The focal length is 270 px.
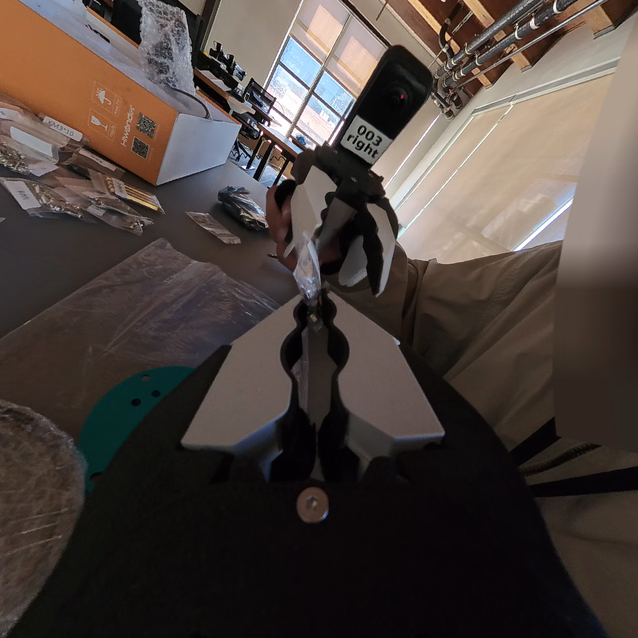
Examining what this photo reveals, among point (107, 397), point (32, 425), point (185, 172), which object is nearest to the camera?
point (32, 425)

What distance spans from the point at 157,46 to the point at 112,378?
1.759 feet

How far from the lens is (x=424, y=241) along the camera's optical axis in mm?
3756

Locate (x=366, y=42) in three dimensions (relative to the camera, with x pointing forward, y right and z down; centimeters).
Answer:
(479.1, 85.3, -494.5)

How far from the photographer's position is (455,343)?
388mm

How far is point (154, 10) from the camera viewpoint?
39.9cm

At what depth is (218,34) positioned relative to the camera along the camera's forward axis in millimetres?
4737

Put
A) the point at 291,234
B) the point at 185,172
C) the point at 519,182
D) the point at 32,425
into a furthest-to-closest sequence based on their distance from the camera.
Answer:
the point at 519,182, the point at 185,172, the point at 291,234, the point at 32,425

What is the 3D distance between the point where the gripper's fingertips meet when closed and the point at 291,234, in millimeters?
70

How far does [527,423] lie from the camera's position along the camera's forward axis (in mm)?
264

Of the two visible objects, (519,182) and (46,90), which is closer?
(46,90)

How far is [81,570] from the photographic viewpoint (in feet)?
0.147

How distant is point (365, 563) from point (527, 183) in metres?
3.530

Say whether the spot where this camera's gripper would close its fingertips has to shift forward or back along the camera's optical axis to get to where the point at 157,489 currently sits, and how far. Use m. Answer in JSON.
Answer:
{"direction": "back", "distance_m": 0.097}

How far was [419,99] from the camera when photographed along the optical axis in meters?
0.205

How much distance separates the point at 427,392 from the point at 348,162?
0.779ft

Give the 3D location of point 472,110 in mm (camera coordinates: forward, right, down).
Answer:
(4429, 2537, -3456)

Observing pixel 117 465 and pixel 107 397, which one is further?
pixel 107 397

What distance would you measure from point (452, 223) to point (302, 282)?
12.525 feet

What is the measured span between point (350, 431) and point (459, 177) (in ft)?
15.227

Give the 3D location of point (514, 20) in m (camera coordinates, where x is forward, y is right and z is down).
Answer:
(2.726, 1.991, -3.040)

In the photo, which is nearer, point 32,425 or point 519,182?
point 32,425

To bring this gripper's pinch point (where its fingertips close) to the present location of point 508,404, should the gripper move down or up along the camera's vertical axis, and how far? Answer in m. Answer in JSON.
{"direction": "down", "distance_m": 0.106}

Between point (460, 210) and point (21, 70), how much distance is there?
12.693 feet

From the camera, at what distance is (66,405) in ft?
0.412

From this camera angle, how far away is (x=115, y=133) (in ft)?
0.947

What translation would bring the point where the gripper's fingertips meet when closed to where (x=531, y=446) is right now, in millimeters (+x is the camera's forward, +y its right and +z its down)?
(96, 198, 133)
